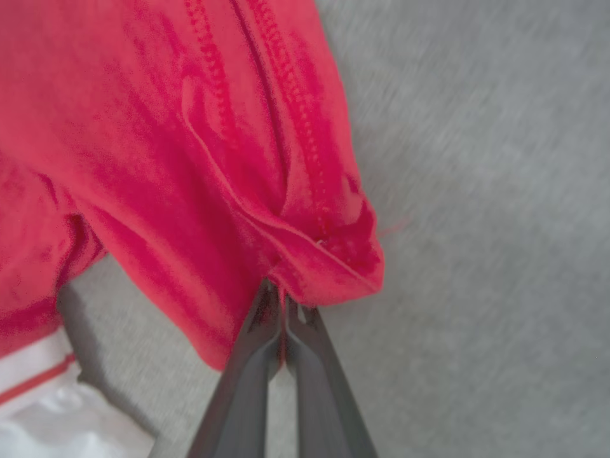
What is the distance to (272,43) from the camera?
3.55 inches

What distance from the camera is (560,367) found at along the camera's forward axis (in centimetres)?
10.6

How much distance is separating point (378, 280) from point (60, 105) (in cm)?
11.2

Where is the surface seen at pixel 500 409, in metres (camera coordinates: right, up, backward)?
(0.065, -0.060, -0.109)

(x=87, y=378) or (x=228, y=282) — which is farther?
(x=87, y=378)

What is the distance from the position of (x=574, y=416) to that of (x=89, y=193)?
172 mm

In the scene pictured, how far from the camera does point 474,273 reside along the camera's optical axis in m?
0.103

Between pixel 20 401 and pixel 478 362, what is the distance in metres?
0.154

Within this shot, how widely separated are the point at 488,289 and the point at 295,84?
86 mm

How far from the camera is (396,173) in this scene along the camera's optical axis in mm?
101

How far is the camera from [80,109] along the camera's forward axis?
0.092m

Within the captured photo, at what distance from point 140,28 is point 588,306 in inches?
6.50

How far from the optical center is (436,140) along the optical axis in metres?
0.099

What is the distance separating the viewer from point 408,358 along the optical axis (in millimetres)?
108

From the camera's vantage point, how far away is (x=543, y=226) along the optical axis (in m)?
0.101

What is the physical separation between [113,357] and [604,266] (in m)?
0.174

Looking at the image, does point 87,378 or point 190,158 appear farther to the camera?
point 87,378

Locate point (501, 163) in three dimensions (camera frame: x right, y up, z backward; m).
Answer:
(0.059, 0.020, -0.100)

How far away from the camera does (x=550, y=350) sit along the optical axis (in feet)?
0.345

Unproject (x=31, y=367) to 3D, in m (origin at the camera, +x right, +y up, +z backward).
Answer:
(-0.094, -0.048, -0.098)
